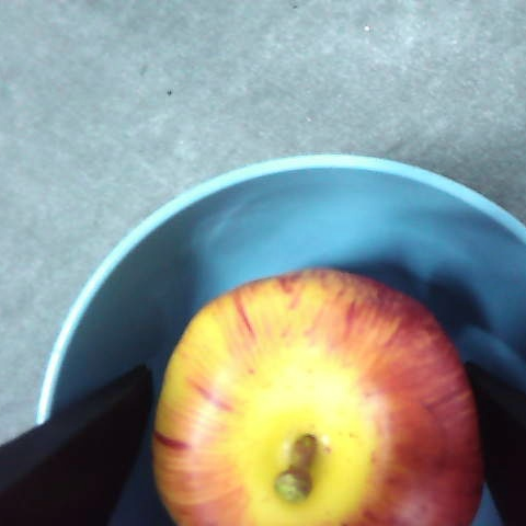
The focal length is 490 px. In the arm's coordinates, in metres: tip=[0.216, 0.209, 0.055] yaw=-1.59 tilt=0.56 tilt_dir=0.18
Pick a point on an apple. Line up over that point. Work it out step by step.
Apple: pixel (312, 406)
Spot straight below the gripper: (309, 380)
Offset right in the image ≈ 0.003 m
Offset up in the image ≈ -0.003 m
Image right, in the arm's axes = (cos(yaw), sin(yaw)) = (cos(-1.59), sin(-1.59)) = (-0.019, -1.000)
Image up, in the arm's axes = (-sin(yaw), cos(yaw)) = (1.000, -0.019)
Move = offset right * image right + offset up * image up = 0.003 * (-0.019, -1.000) + (-0.003) * (1.000, -0.019) = (-0.003, -0.003) m
New position = tip + move = (0.216, 0.209) + (-0.003, -0.003) = (0.213, 0.206) m
Length of the move = sqrt((-0.003)^2 + (-0.003)^2) = 0.004 m
Lined up before moving (within 0.02 m)? 0.004 < 0.02, so yes
